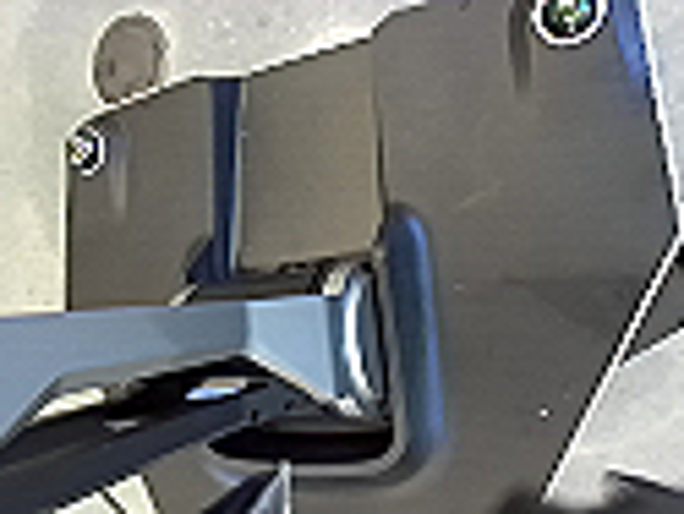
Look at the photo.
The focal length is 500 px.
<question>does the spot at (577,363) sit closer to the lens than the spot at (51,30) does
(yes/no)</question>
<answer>yes</answer>
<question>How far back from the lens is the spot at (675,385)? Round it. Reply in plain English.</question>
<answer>The camera is separated from the spot at (675,385) by 22 inches.</answer>
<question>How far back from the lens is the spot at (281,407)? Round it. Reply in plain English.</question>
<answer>From the viewpoint of this photo, the spot at (281,407) is 13 inches away.</answer>
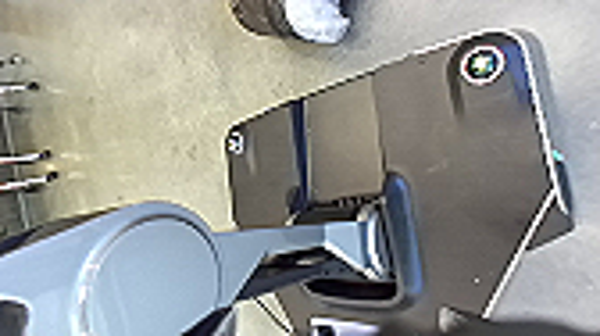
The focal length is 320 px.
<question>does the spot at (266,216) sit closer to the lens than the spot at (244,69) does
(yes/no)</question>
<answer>yes</answer>
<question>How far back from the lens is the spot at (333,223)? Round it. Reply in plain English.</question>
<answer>The camera is separated from the spot at (333,223) by 20 inches.</answer>
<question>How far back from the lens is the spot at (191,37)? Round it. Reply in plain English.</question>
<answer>From the viewpoint of this photo, the spot at (191,37) is 49 inches away.</answer>
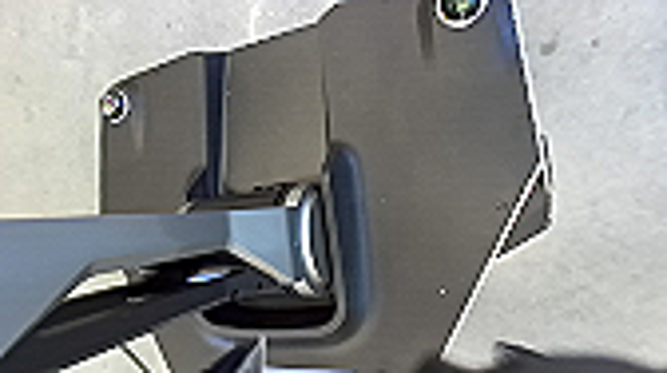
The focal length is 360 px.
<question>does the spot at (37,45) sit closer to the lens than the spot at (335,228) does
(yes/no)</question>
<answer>no</answer>
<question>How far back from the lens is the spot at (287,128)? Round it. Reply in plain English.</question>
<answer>The camera is separated from the spot at (287,128) by 21 inches.</answer>
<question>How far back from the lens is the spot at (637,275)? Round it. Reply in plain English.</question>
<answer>From the viewpoint of this photo, the spot at (637,275) is 22 inches away.</answer>
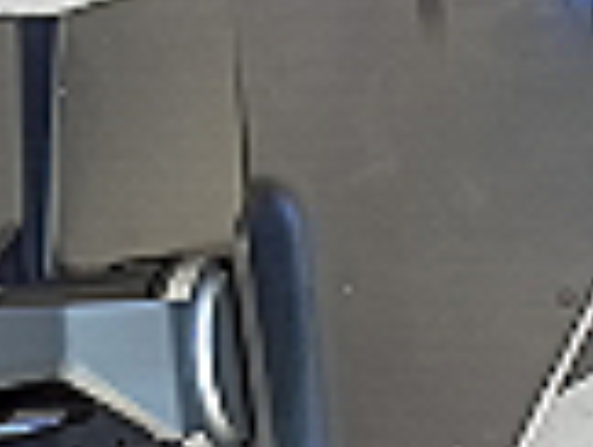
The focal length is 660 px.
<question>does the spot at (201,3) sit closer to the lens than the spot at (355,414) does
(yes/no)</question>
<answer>no</answer>
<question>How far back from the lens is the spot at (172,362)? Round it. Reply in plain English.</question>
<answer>The camera is separated from the spot at (172,362) by 13 inches.</answer>
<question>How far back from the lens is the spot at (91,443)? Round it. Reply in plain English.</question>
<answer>From the viewpoint of this photo, the spot at (91,443) is 12 inches away.</answer>
